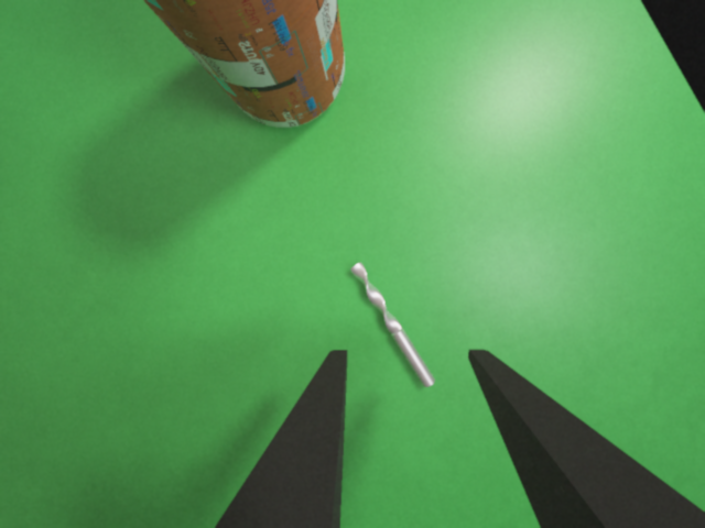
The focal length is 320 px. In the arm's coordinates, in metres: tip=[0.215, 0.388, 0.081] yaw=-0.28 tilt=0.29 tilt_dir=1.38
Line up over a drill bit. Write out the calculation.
Drill bit: at (396, 329)
Spot straight below the gripper: (394, 317)
Gap right in the image ≈ 0.001 m
Gap up in the image ≈ -0.006 m
Image right, in the arm's axes = (cos(yaw), sin(yaw)) = (cos(-0.28), sin(-0.28)) = (0.961, -0.276)
Image up, in the arm's axes = (-sin(yaw), cos(yaw)) = (0.276, 0.961)
Move = gap right · image right + gap up · image up = 0.001 · (0.961, -0.276) + (-0.006) · (0.276, 0.961) = (-0.001, -0.006) m
Target = tip + move = (0.215, 0.388) + (-0.001, -0.006) = (0.214, 0.382) m
Distance to move = √((-0.001)² + (-0.006)²) = 0.006 m
Already lined up (within 0.02 m)? 0.006 < 0.02, so yes
